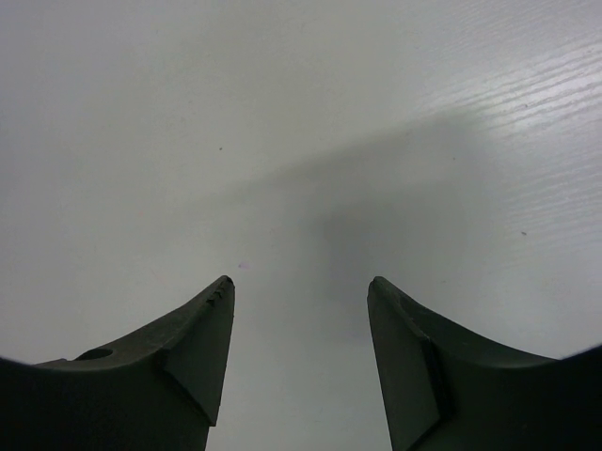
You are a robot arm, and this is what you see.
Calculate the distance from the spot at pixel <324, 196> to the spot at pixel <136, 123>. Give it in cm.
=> about 17.2 cm
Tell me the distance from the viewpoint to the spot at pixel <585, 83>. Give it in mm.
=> about 191 mm
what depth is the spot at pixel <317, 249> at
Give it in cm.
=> about 27.0 cm
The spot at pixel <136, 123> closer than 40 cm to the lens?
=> yep
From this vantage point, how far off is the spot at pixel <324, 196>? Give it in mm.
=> about 258 mm
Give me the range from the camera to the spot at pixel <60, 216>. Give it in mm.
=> about 366 mm
